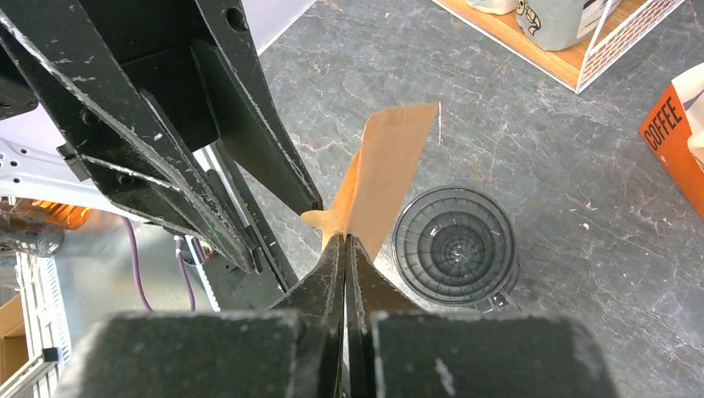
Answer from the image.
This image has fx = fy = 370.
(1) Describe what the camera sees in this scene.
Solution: A gripper's black jaws reach over a grey, marble-patterned surface, with a folded brown paper piece at their tips. Beside it sits a dark, see-through ribbed dripper, with an orange packet at the right edge and a wood-and-white-wire tray holding grey items at the top. On the left, past the edge of the surface, there are purple cables and some equipment.
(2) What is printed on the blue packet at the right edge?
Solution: The packet is orange, and it reads "COFFEE".
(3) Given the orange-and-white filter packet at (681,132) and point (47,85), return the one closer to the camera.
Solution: point (47,85)
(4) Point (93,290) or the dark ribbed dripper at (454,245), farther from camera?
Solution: point (93,290)
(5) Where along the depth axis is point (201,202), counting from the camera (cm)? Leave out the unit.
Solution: 12.2
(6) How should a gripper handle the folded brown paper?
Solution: Pinch it lightly by an edge so that the thin paper doesn't crumple or tear.
